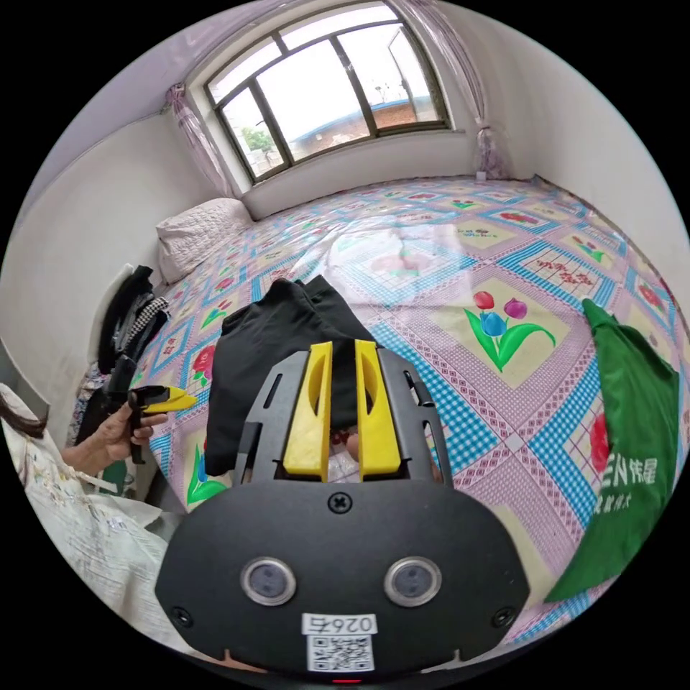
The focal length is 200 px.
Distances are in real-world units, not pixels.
the spot at (x=458, y=369) / the spot at (x=494, y=272) distance: 32 cm
the spot at (x=221, y=316) depth from viewpoint: 72 cm
range to the spot at (x=265, y=189): 183 cm
the spot at (x=272, y=227)/the spot at (x=494, y=272) farther from lens: the spot at (x=272, y=227)
d_depth(the spot at (x=394, y=295), the spot at (x=458, y=369)): 16 cm
lens-to-spot at (x=313, y=199) distance: 185 cm
the spot at (x=265, y=189) / the spot at (x=221, y=316) distance: 212 cm
distance from the spot at (x=394, y=295) to the spot at (x=313, y=199): 211 cm
